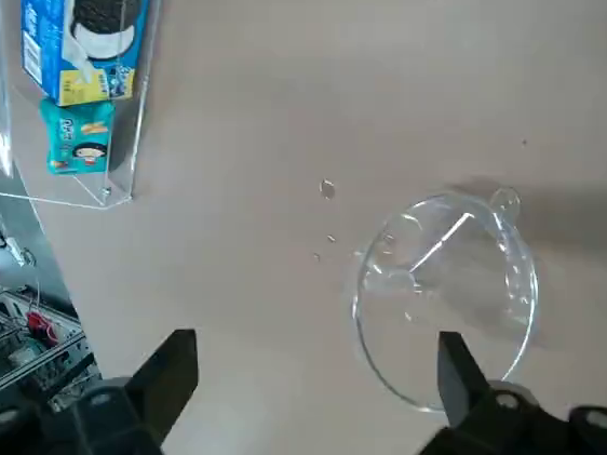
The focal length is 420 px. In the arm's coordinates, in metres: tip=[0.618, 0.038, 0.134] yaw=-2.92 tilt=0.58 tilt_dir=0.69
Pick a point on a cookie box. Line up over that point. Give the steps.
Cookie box: pixel (88, 16)
Going straight down, the gripper lands at: (442, 210)
Offset right in the image ≈ -0.258 m
Offset up in the image ≈ 0.122 m
Image right, in the arm's axes = (cos(yaw), sin(yaw)) = (cos(-2.92), sin(-2.92)) = (-0.976, -0.220)
Image up, in the arm's axes = (-sin(yaw), cos(yaw)) = (0.220, -0.976)
Move = offset right × image right + offset up × image up = -0.258 × (-0.976, -0.220) + 0.122 × (0.220, -0.976) = (0.279, -0.062) m
Target = tip + move = (0.618, 0.038) + (0.279, -0.062) = (0.897, -0.024) m
Length of the move = √(0.279² + (-0.062)²) = 0.286 m
Lined up before the move (within 0.02 m)? 0.286 ≥ 0.02, so no
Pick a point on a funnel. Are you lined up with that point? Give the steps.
Funnel: pixel (449, 298)
Going straight down, the gripper lands at: (442, 210)
Offset right in the image ≈ 0.009 m
Offset up in the image ≈ -0.064 m
Image right, in the arm's axes = (cos(yaw), sin(yaw)) = (cos(-2.92), sin(-2.92)) = (-0.976, -0.220)
Image up, in the arm's axes = (-sin(yaw), cos(yaw)) = (0.220, -0.976)
Move = offset right × image right + offset up × image up = 0.009 × (-0.976, -0.220) + (-0.064) × (0.220, -0.976) = (-0.023, 0.060) m
Target = tip + move = (0.618, 0.038) + (-0.023, 0.060) = (0.595, 0.098) m
Length of the move = √((-0.023)² + 0.060²) = 0.064 m
Lined up (within 0.02 m)? 0.064 ≥ 0.02, so no
